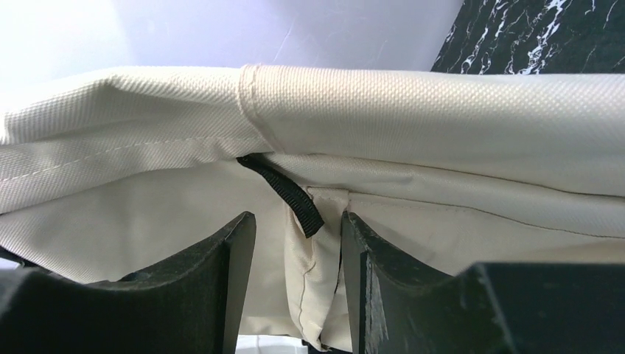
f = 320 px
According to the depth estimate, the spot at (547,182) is 0.126 m from the camera.
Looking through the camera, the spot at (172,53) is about 0.637 m away.
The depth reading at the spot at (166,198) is 0.168 m.
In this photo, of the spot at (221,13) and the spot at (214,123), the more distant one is the spot at (221,13).
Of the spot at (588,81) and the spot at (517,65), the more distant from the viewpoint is the spot at (517,65).
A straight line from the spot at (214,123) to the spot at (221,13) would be 0.623 m long.
